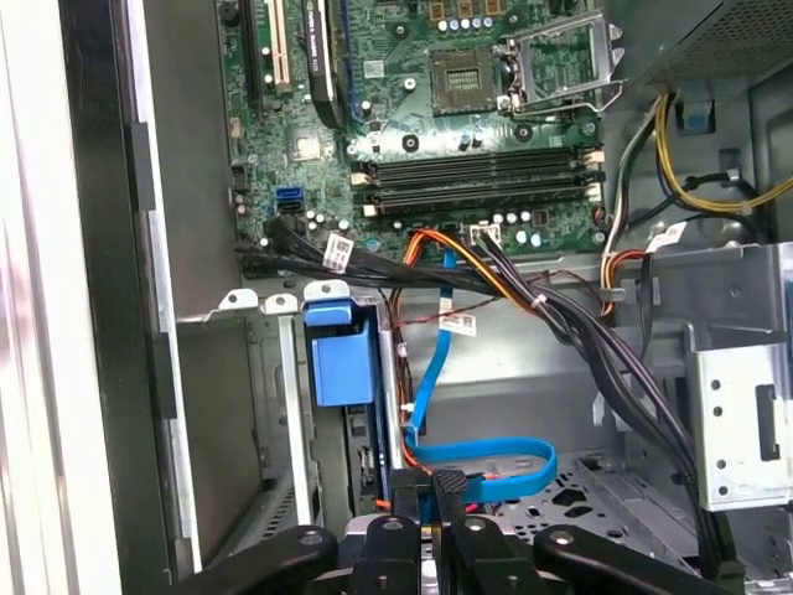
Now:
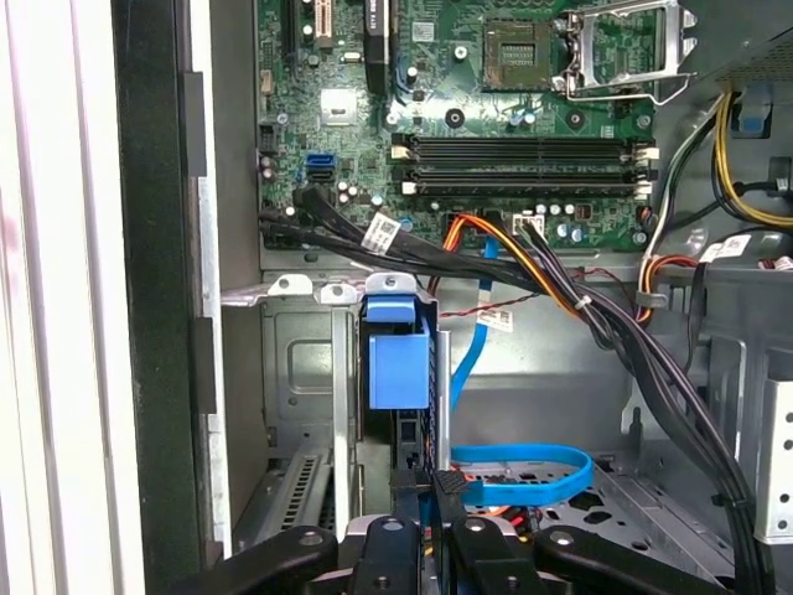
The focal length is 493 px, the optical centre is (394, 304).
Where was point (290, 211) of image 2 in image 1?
[264, 242]
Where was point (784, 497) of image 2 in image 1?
[721, 463]
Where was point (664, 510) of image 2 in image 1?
[647, 500]
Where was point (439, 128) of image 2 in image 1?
[396, 153]
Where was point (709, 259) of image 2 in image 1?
[653, 249]
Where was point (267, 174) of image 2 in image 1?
[240, 210]
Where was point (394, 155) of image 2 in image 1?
[354, 182]
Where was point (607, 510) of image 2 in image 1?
[589, 504]
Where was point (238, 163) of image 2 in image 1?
[212, 202]
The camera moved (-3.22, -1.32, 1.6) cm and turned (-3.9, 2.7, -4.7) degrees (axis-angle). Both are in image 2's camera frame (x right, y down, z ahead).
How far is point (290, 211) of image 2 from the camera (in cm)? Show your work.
In image 1: (264, 242)
Lens distortion: small
Corrected for the turn = (264, 242) rotated by (3.9, -2.7, 4.7) degrees = (244, 195)
Shift in x = 244 - 290 = -46 px
Pixels from centre = 244 - 394 = -150 px
Depth = (focal length · move right - pixels from centre · move ahead) / shift = (493 · (-3.22) - (-150) · 1.6) / (-46) = (-1587.46 - (-240)) / (-46) = -1347.46 / (-46) = 29.3 cm
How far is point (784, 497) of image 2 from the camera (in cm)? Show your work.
In image 1: (721, 463)
Lens distortion: small
Corrected for the turn = (721, 463) rotated by (3.9, -2.7, 4.7) degrees = (670, 447)
Shift in x = 670 - 784 = -114 px
Pixels from centre = 670 - 394 = 276 px
Depth = (focal length · move right - pixels from centre · move ahead) / shift = (493 · (-3.22) - 276 · 1.6) / (-114) = (-1587.46 - 441.6) / (-114) = -2029.06 / (-114) = 17.8 cm
